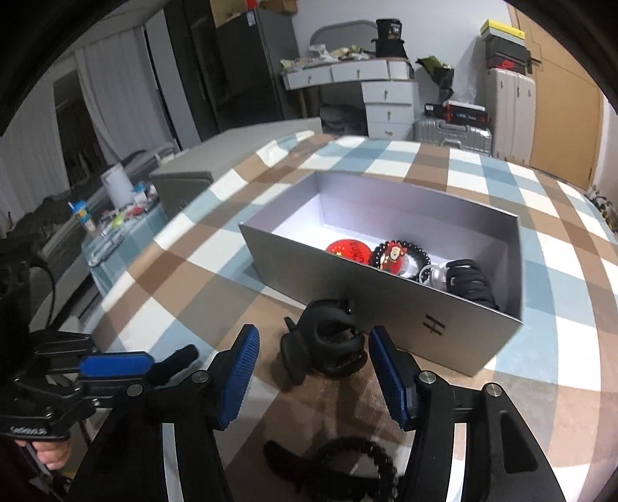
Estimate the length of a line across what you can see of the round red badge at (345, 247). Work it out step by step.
Actual span ≈ 3.5 cm
Edge pixels: (332, 243), (370, 255)
Span in the image = √((370 - 332)² + (255 - 243)²) = 40 px
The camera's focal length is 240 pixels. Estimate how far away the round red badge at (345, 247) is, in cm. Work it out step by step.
Depth = focal length × actual span / span in the image = 240 × 3.5 / 40 = 21.0 cm
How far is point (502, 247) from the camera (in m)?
0.14
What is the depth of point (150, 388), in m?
0.10
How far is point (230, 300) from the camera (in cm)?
19.8
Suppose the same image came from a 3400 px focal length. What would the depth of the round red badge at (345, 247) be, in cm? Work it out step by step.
Depth = focal length × actual span / span in the image = 3400 × 3.5 / 40 = 297.5 cm
